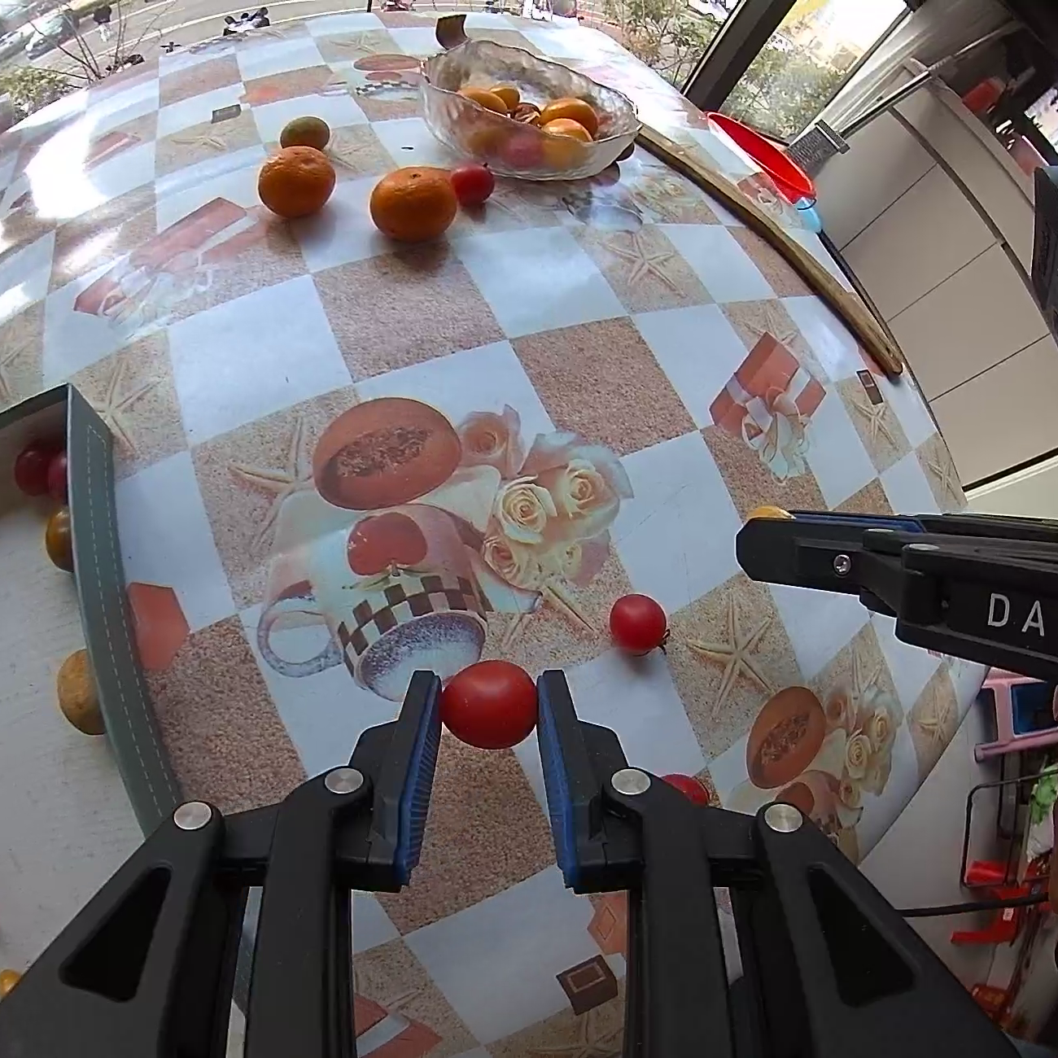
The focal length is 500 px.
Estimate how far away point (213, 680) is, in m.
0.144
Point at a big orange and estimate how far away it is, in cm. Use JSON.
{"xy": [413, 203], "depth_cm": 17.1}
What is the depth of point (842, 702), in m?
0.195
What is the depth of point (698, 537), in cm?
19.5
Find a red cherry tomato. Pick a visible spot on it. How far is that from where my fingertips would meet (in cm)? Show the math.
Where the fingertips would meet: at (488, 687), depth ≈ 13.1 cm
Red cherry tomato: at (491, 699), depth ≈ 11.1 cm
Ahead = object depth − fingertip depth = 11.1 − 13.1 = -2.0 cm
Right of the fingertips ≈ 0.1 cm
Down from the fingertips ≈ -0.2 cm
Total distance = √(ahead² + right² + down²) = √((-2.0)² + 0.1² + (-0.2)²) = 2.0 cm
